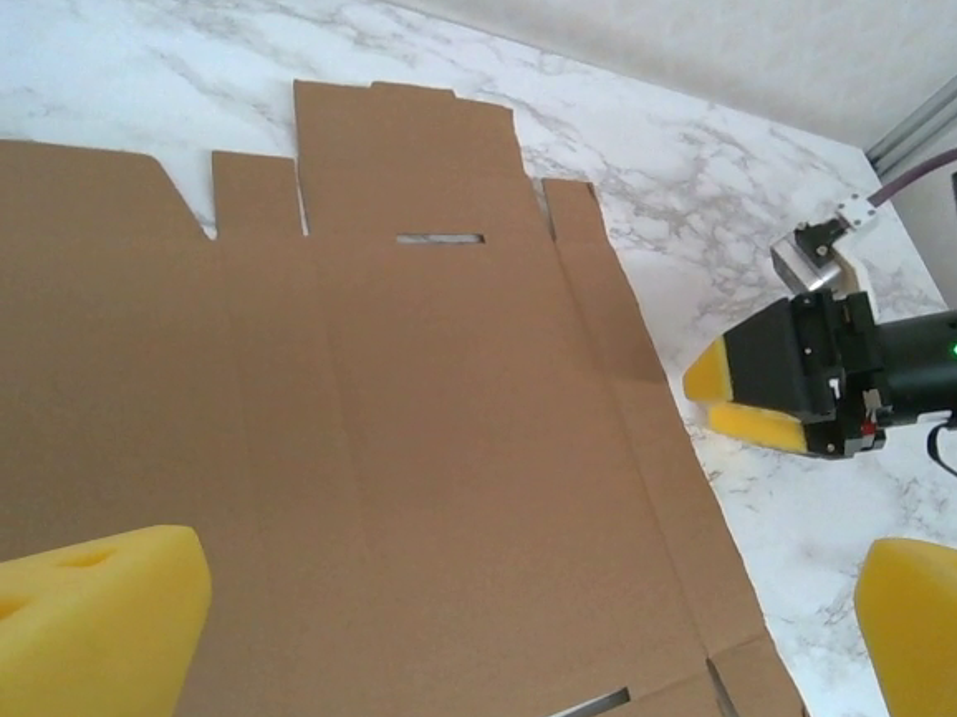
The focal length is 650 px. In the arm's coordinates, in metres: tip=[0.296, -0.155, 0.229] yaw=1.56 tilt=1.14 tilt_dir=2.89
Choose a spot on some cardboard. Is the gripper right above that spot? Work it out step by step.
Cardboard: at (416, 436)
Going straight down, the gripper lands at: (288, 694)
Offset right in the picture ≈ 0.040 m
Offset up in the picture ≈ 0.124 m
Picture right, in the arm's axes = (cos(yaw), sin(yaw)) = (cos(1.56), sin(1.56)) = (0.011, 1.000)
Picture up, in the arm's axes = (-sin(yaw), cos(yaw)) = (-1.000, 0.011)
Move = offset right * picture right + offset up * picture up = 0.040 * (0.011, 1.000) + 0.124 * (-1.000, 0.011) = (-0.124, 0.041) m
Target = tip + move = (0.296, -0.155) + (-0.124, 0.041) = (0.172, -0.114) m
Length of the move = sqrt((-0.124)^2 + 0.041^2) = 0.131 m
Lined up (within 0.02 m)? 0.131 >= 0.02, so no
